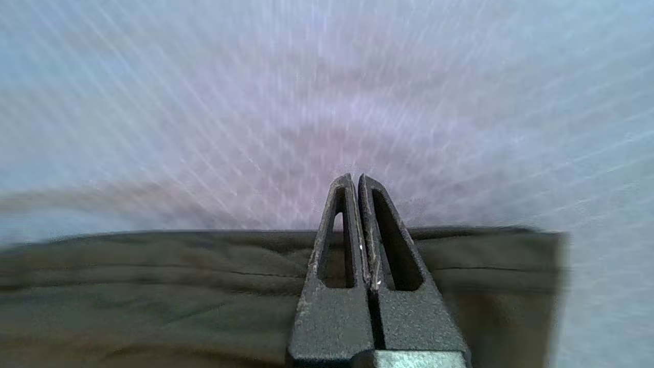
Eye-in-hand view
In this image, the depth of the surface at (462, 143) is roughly 13.8 centimetres.
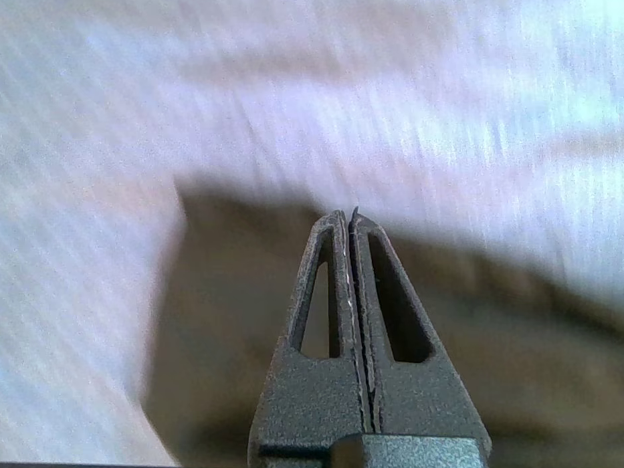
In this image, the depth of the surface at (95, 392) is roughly 15.7 centimetres.
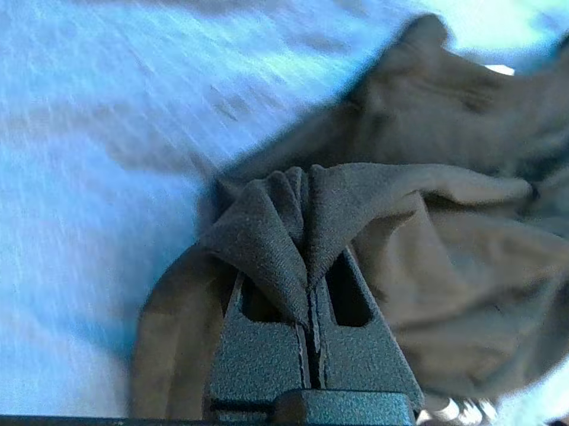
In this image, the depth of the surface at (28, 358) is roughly 14.1 centimetres.
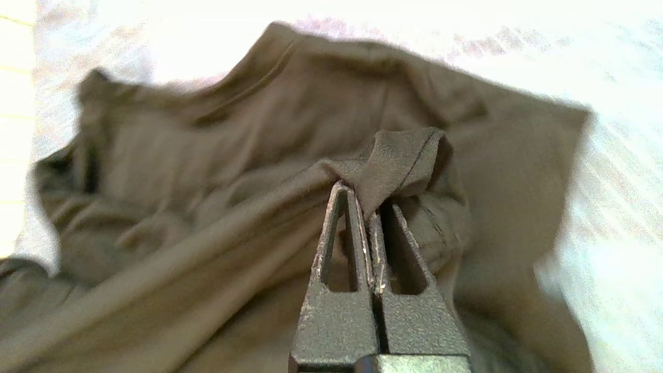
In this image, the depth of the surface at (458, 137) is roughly 15.7 centimetres.
